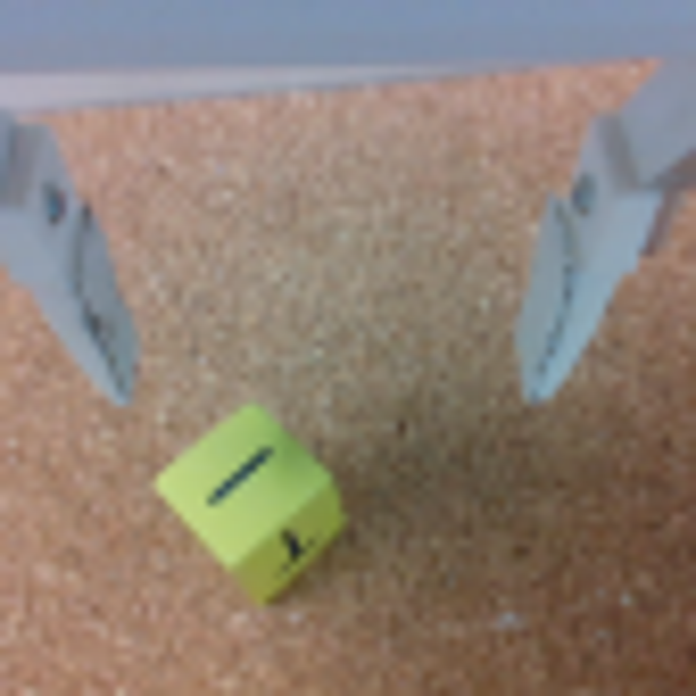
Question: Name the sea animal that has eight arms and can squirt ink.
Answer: That animal is the octopus.

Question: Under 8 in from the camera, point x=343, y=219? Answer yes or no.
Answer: no

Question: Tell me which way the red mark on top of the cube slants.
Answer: The mark on top of the cube is dark rather than red, and it slants upward to the right.

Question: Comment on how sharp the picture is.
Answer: The picture is quite blurry and looks low in resolution, so fine details are soft.

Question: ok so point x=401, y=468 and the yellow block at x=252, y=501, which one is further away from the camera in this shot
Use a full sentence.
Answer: Measured from the camera, the farther of point x=401, y=468 and the yellow block at x=252, y=501 is point x=401, y=468.

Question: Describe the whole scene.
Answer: A yellow-green cube with dark markings sits on a speckled brown surface that looks like cork. Two grey gripper fingers reach in from the left and right sides, open and not holding anything. A blue-grey band runs across the top of the view.

